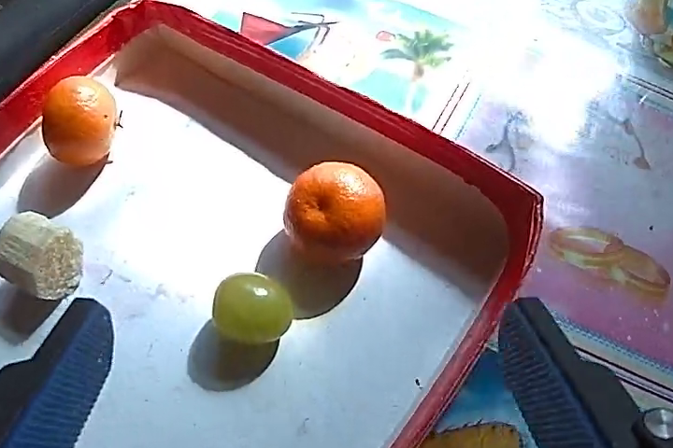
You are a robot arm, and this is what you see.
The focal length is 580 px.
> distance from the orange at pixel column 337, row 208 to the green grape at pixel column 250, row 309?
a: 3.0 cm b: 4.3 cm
b
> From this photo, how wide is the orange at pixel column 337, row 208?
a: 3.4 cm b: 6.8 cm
a
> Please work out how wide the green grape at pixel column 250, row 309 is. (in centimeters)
2.5 cm
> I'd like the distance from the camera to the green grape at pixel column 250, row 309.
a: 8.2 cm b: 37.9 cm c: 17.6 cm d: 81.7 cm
c
